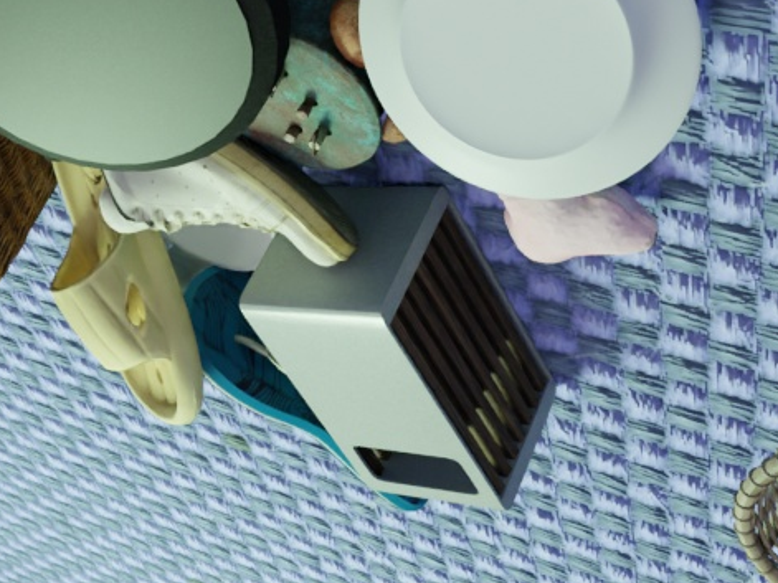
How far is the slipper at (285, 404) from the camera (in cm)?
118.7
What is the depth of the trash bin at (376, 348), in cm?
108.5
